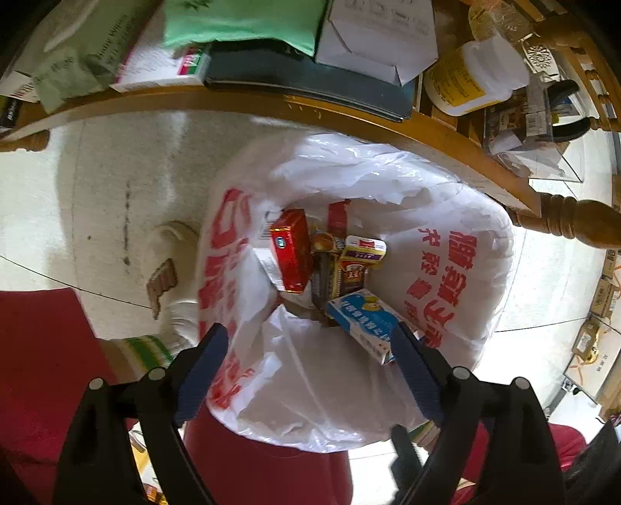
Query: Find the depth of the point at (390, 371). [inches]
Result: 9 inches
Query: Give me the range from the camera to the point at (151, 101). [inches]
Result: 5 inches
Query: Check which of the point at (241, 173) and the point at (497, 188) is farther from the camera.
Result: the point at (497, 188)
